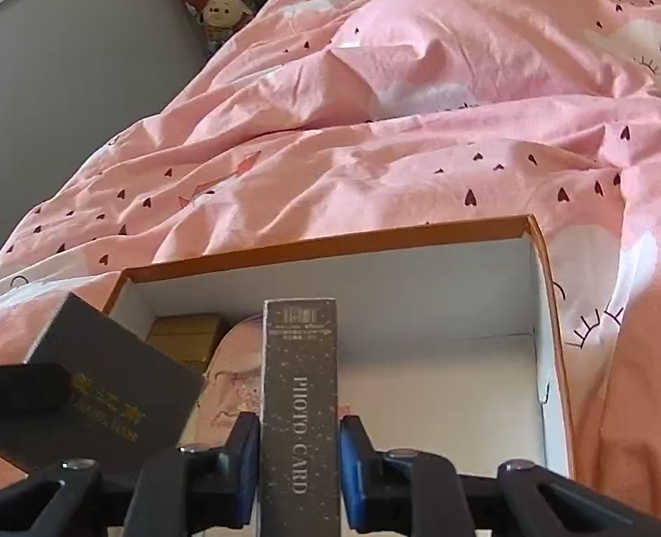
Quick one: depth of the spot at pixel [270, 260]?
Approximately 14in.
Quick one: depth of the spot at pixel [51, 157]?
Approximately 59in.
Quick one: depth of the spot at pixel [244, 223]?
Approximately 20in.
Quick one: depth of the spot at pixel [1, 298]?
Approximately 18in.
